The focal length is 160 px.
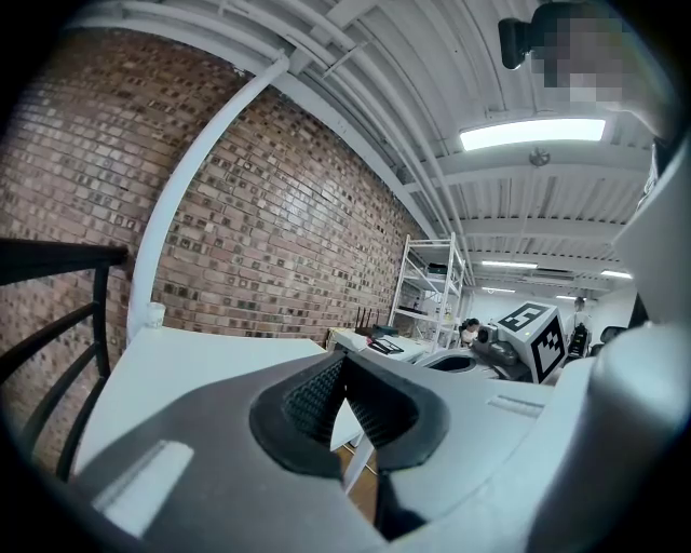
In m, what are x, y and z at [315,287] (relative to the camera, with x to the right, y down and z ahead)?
(-0.232, 0.105, 1.241)

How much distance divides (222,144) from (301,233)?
75.8cm

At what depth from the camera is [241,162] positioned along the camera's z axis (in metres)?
0.75

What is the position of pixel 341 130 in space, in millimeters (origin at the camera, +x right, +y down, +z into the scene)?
(-40, -1327, 1222)

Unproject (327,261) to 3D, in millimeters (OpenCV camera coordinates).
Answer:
(-147, -98, 1299)

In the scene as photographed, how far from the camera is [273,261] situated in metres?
0.99

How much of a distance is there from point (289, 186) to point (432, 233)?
3.22m

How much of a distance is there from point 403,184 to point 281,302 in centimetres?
234.6

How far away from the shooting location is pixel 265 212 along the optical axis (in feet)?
2.98

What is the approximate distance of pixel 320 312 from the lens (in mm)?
1288

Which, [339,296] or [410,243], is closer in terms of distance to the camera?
[339,296]

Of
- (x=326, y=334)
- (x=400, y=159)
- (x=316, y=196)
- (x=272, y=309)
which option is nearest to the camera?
(x=272, y=309)

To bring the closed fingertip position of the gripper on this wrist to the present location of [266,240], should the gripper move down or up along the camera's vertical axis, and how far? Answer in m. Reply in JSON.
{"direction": "up", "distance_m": 0.261}

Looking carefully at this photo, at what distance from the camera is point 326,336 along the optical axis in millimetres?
1359

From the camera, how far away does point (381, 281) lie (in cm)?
191.0

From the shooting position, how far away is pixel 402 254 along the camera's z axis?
88.96 inches

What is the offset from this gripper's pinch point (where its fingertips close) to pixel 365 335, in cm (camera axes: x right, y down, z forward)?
(15.4, 46.0, 121.1)

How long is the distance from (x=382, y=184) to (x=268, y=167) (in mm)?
1343

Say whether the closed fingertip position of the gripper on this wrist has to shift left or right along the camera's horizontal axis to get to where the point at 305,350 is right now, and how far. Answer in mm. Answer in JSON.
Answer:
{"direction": "left", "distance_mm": 209}

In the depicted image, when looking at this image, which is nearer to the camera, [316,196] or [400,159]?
[316,196]

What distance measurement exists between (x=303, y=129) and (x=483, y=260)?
562.8 cm

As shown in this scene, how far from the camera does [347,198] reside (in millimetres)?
1381

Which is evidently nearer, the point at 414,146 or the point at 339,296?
the point at 339,296

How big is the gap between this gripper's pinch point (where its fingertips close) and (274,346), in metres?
0.73

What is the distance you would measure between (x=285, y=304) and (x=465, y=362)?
1.07 meters

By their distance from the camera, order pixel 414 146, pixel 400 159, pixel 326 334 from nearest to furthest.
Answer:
pixel 326 334 < pixel 414 146 < pixel 400 159

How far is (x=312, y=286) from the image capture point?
1.22 m
